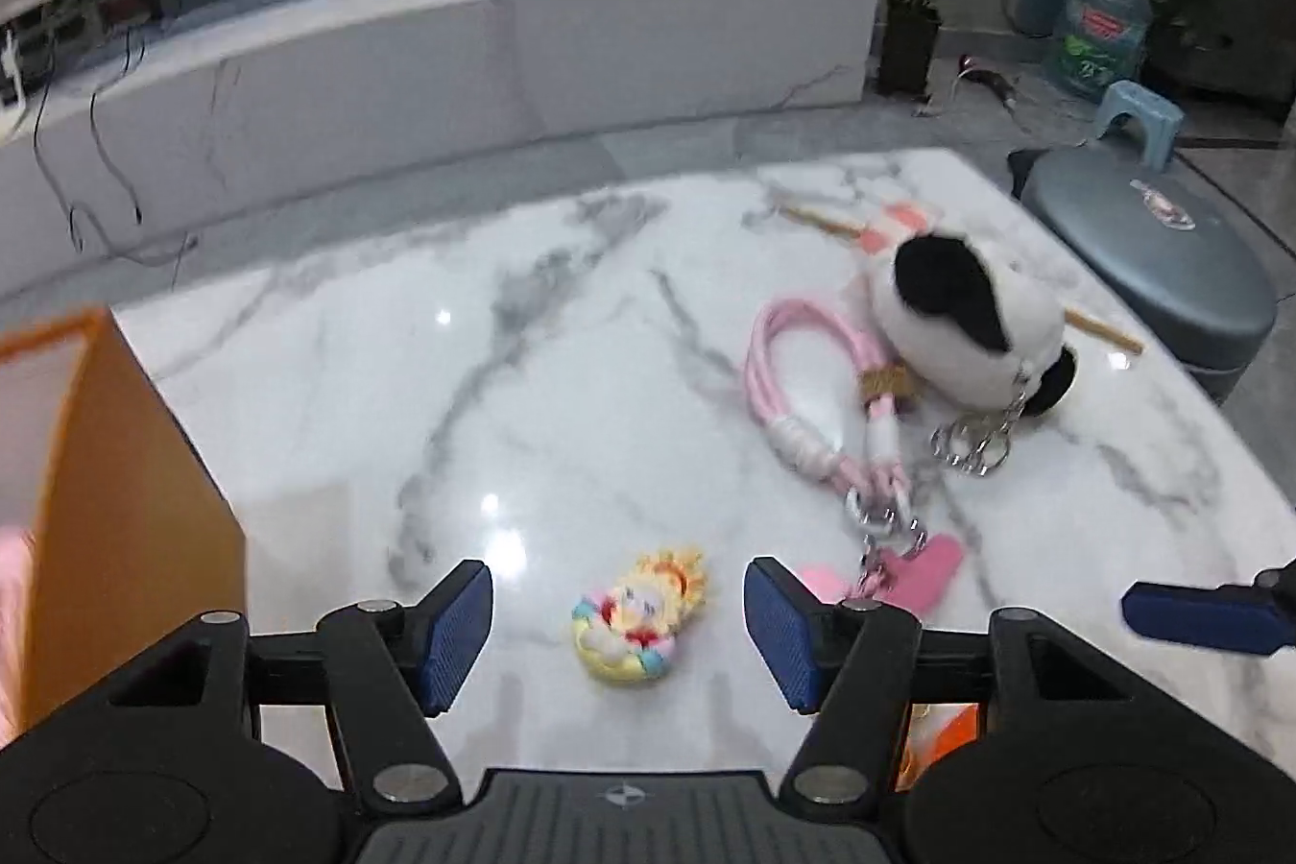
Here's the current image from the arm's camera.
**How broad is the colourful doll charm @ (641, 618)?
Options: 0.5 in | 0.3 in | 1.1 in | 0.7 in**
1.1 in

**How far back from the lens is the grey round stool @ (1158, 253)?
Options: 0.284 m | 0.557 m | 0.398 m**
0.398 m

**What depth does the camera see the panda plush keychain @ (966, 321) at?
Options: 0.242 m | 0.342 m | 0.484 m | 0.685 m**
0.242 m

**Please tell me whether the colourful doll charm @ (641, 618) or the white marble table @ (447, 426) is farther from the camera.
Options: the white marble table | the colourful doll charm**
the white marble table

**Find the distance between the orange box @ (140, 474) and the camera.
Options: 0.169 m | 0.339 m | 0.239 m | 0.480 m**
0.169 m

